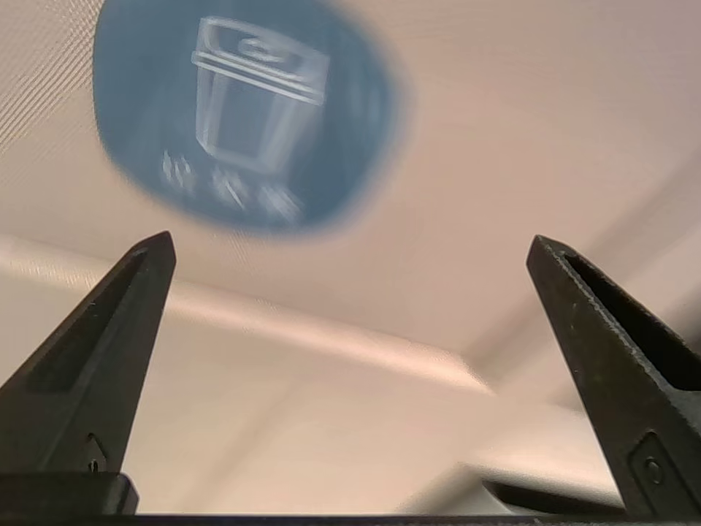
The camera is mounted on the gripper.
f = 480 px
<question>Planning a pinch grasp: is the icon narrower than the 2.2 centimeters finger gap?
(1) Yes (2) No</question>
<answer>2</answer>
